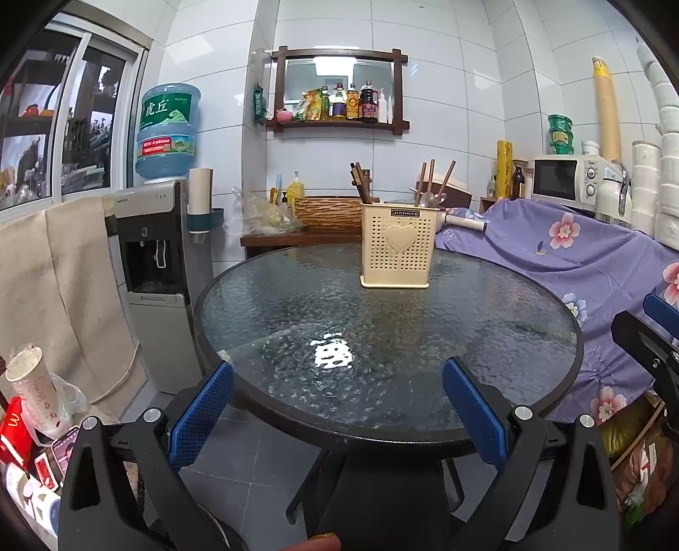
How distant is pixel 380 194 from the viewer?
1382 mm

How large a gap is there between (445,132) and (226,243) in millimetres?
1336

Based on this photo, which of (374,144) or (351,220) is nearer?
(351,220)

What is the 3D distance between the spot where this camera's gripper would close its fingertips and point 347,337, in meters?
0.203

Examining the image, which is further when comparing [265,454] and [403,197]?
[403,197]

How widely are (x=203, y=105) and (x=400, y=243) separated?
1063mm

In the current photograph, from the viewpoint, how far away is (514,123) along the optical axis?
43.48 inches

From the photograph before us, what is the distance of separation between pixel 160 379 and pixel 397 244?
1.195m

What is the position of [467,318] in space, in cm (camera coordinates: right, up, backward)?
(20.3, -5.3, -37.4)

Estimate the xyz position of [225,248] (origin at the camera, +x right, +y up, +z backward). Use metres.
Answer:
(-0.501, 0.163, -1.060)

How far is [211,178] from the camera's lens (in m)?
0.787

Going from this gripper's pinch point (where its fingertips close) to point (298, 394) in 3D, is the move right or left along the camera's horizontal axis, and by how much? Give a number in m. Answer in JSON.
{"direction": "left", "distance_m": 0.038}

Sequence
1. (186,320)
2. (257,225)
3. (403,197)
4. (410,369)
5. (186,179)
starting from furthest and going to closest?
1. (403,197)
2. (257,225)
3. (186,320)
4. (186,179)
5. (410,369)

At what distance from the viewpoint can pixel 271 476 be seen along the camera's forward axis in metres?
0.693

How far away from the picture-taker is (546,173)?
873mm

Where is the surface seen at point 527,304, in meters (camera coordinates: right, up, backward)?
(0.375, -0.039, -0.421)

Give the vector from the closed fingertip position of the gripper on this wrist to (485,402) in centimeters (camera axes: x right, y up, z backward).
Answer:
(5.0, -0.5, 5.8)

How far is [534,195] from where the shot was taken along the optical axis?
99.2cm

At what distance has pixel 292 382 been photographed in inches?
9.74

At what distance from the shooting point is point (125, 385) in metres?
0.756

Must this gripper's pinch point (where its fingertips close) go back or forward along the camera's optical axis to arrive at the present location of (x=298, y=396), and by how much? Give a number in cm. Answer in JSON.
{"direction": "forward", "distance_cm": 9.9}

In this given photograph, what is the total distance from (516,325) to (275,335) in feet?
1.223

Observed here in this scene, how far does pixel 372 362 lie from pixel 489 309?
26.4cm

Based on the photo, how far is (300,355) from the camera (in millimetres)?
292

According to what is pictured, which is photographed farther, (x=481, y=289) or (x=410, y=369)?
(x=481, y=289)

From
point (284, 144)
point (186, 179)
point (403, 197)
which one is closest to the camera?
point (186, 179)

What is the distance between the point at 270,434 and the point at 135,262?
0.865 m
